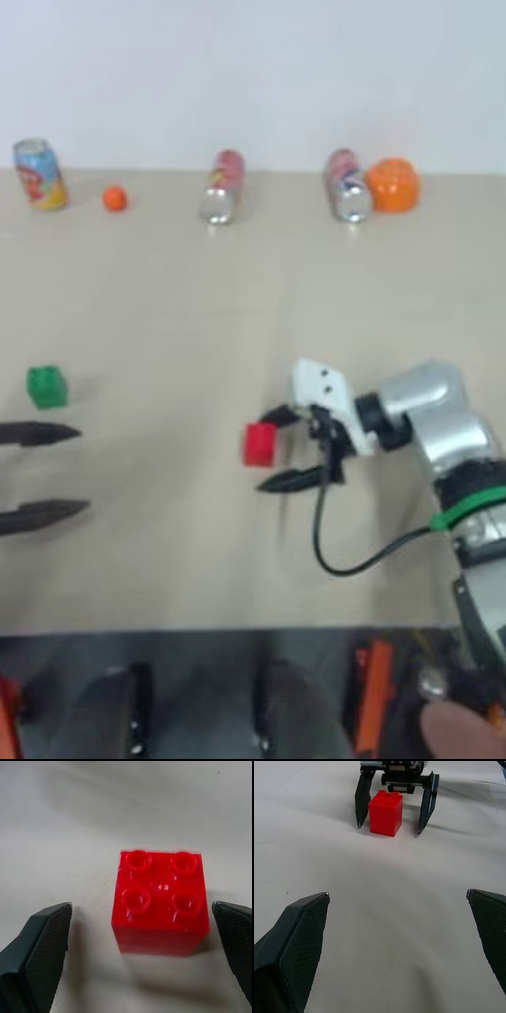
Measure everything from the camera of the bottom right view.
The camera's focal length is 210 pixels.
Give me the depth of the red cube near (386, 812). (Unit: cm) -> The red cube near (386, 812) sits about 22.1 cm away.
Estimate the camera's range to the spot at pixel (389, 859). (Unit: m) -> Around 0.216 m.
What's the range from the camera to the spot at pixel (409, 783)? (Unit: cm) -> 25.6 cm, roughly.
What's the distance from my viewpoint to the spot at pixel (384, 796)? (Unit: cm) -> Estimated at 22.7 cm.
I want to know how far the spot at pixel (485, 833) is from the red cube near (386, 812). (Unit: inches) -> About 4.9 in, straight-line.
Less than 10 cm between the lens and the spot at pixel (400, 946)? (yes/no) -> No
